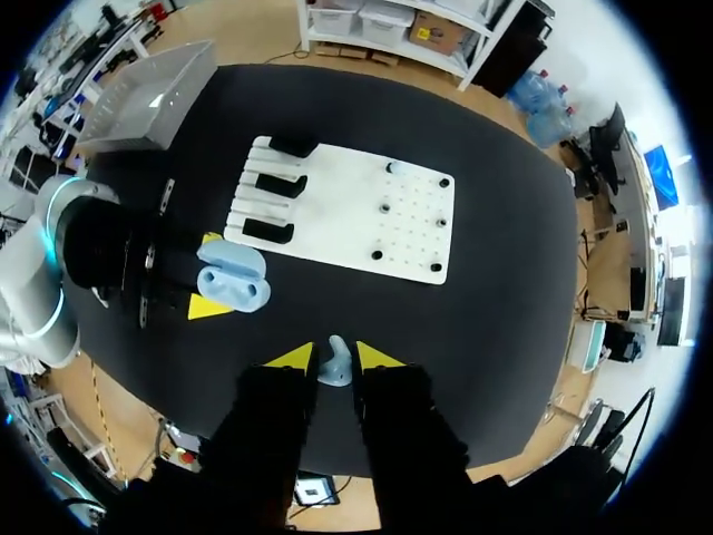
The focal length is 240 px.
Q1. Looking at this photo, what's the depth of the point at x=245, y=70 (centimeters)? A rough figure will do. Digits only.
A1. 32

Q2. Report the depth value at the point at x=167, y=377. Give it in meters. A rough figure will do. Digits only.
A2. 0.26

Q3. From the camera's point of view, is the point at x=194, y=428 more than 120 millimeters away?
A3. yes

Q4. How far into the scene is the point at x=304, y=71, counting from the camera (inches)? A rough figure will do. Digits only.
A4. 13

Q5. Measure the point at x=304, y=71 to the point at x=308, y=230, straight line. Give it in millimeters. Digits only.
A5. 306

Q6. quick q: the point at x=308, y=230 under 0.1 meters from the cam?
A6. no

